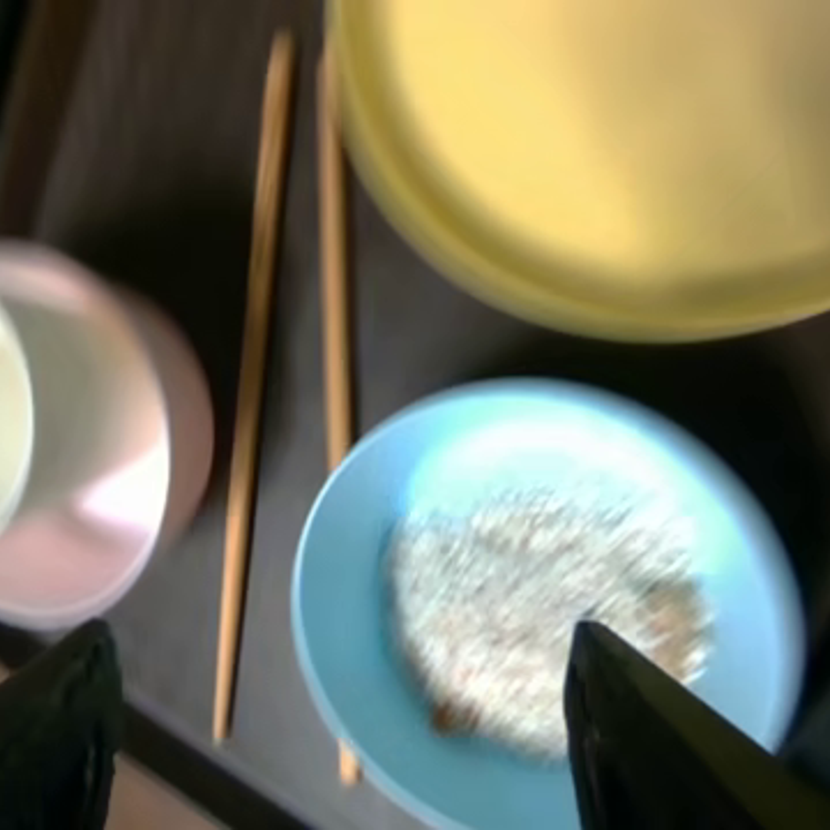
### What side-to-side motion aligns the claw with the yellow plate near (672, 169) in millimetres?
right 91mm

### In the wrist cam, what up/down offset separates the end effector's pointing axis from the yellow plate near (672, 169) in millimetres?
up 47mm

### sideways offset the light blue bowl near (503, 427) vs gripper
(Unit: millimetres)
right 47mm

### How much approach distance remains between the fingertips and the pale pink-white bowl near (51, 575) in millimetres?
121mm

### Which side of the fingers is the pale pink-white bowl near (51, 575) on, and how far over in millimetres?
left 90mm

### Estimate how much forward motion is left before the fingertips draw level with the light blue bowl near (503, 427). (Unit: millimetres)
120mm

